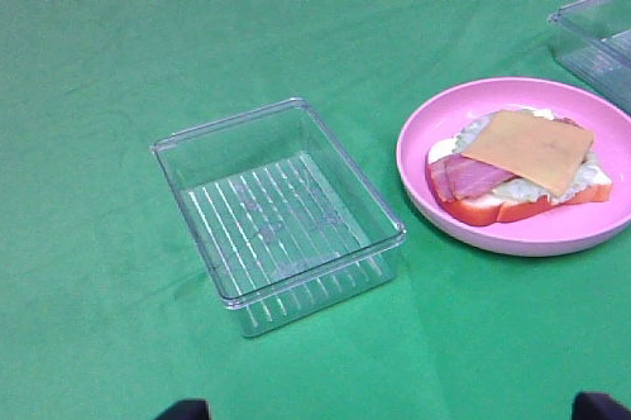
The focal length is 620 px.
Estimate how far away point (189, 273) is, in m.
0.474
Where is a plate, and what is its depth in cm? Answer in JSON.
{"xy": [572, 228], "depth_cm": 49.4}
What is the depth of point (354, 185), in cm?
48.6
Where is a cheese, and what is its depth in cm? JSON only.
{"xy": [544, 151], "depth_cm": 51.0}
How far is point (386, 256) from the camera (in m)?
0.445
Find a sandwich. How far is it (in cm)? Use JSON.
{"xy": [515, 165], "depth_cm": 50.0}
